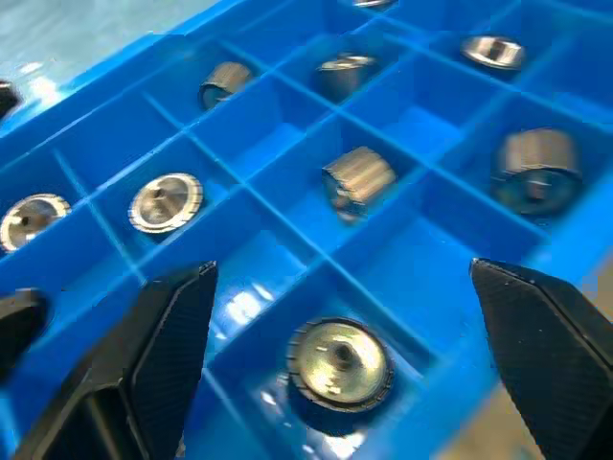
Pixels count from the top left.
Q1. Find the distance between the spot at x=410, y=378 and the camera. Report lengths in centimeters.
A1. 14.8 centimeters

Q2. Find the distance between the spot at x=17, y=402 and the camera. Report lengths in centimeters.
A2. 12.1 centimeters

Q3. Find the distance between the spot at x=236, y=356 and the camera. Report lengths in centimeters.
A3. 14.2 centimeters

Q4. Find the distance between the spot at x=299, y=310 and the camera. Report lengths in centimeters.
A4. 15.4 centimeters

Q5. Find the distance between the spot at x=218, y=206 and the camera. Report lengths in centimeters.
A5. 16.5 centimeters

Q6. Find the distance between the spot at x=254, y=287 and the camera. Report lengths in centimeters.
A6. 17.9 centimeters

